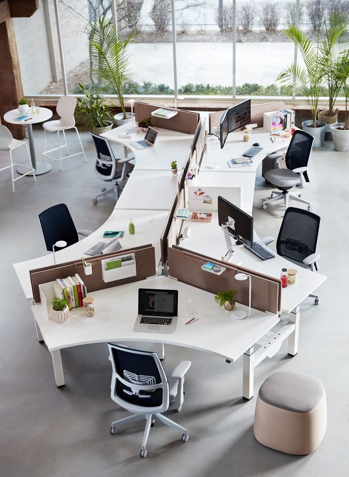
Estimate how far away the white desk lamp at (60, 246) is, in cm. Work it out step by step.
Endpoints: (66, 242), (54, 263)
Real size ≈ 20.0 cm
Size in pixels = sqrt((66 - 54)^2 + (263 - 242)^2) = 24 px
Focal length ≈ 560 px
Depth = focal length * real size / size in pixels = 560 * 20.0 / 24 = 466.7 cm
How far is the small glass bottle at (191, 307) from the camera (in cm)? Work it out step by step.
Endpoints: (190, 298), (191, 316)
Real size ≈ 14.6 cm
Size in pixels = sqrt((191 - 190)^2 + (316 - 298)^2) = 18 px
Depth = focal length * real size / size in pixels = 560 * 14.6 / 18 = 454.2 cm
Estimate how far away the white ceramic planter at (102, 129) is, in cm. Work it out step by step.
Endpoints: (93, 133), (112, 122)
Real size ≈ 37.9 cm
Size in pixels = sqrt((112 - 93)^2 + (133 - 122)^2) = 22 px
Depth = focal length * real size / size in pixels = 560 * 37.9 / 22 = 964.7 cm
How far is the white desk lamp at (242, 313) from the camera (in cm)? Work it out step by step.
Endpoints: (243, 273), (242, 319)
Real size ≈ 37.1 cm
Size in pixels = sqrt((243 - 242)^2 + (319 - 273)^2) = 46 px
Depth = focal length * real size / size in pixels = 560 * 37.1 / 46 = 451.7 cm
